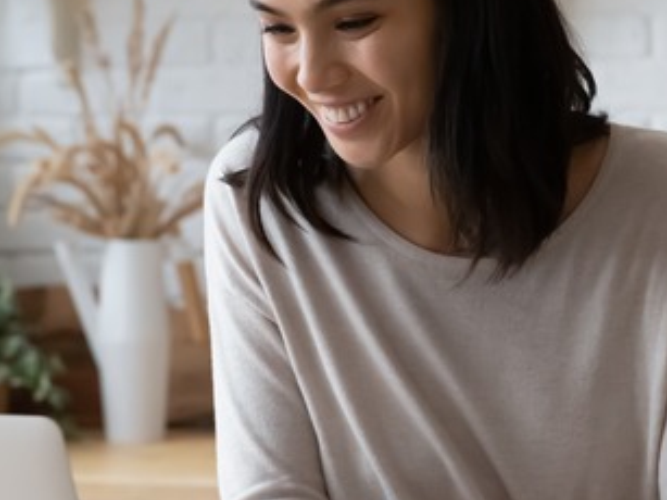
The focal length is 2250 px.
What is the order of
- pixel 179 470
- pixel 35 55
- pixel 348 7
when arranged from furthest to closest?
1. pixel 35 55
2. pixel 179 470
3. pixel 348 7

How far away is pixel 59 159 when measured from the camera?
3450mm

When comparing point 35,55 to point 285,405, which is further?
point 35,55

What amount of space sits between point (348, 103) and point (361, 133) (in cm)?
3

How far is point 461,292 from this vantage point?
78.2 inches

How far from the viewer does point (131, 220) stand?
3.46 meters

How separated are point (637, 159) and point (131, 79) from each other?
168 cm

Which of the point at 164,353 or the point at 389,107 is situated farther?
the point at 164,353

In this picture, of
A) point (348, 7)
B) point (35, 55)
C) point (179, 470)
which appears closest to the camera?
point (348, 7)

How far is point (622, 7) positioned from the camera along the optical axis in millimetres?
3440

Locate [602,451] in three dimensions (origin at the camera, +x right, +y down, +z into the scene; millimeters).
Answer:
(235, 175, 1952)

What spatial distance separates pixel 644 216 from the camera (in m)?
1.97

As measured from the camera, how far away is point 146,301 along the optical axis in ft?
11.3

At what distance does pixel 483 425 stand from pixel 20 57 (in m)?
1.95

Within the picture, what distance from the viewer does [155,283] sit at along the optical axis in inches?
135

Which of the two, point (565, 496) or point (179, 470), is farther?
point (179, 470)

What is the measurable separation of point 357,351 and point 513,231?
18 centimetres

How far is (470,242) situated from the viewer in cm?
198

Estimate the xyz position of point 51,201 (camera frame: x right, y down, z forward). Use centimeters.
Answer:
(-44, -8, 348)

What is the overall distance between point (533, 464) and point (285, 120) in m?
0.38

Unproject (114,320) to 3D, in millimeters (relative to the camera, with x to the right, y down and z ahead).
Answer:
(-334, 108, 3434)

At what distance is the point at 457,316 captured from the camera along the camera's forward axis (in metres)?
1.99

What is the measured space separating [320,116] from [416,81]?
0.09m
